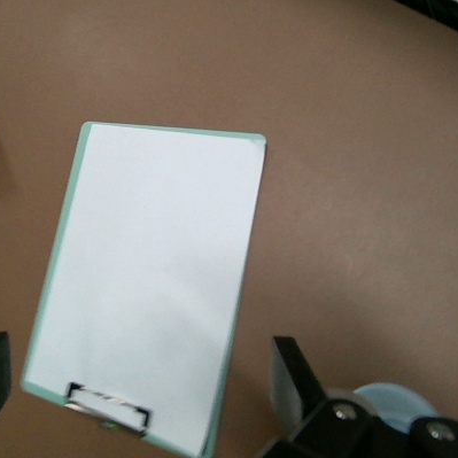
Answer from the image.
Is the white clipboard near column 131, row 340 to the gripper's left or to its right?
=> left
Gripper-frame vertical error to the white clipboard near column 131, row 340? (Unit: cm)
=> down by 12.8 cm
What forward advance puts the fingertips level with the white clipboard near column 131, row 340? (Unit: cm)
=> 26.7 cm
